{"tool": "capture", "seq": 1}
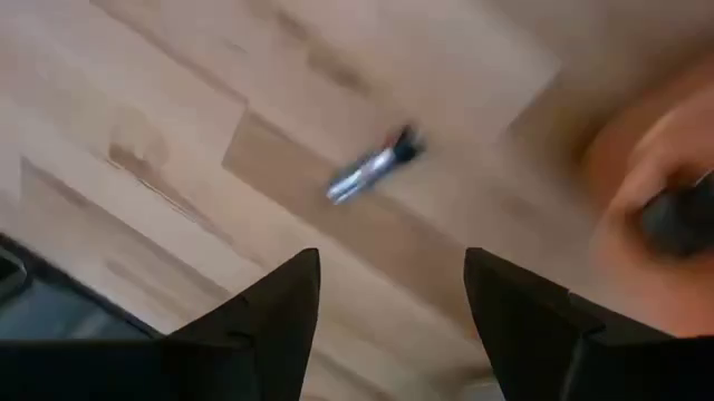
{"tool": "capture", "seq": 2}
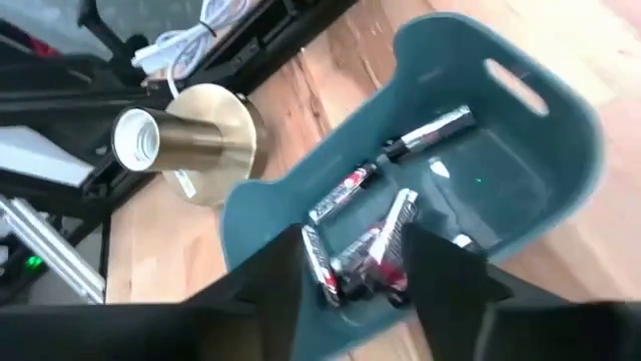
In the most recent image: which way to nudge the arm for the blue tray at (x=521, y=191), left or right Right!
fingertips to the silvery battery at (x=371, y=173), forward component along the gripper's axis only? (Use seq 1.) I'd say 2.8in.
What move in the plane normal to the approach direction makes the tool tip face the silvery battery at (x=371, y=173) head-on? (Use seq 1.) Approximately 0.3in left and 0.3in up.
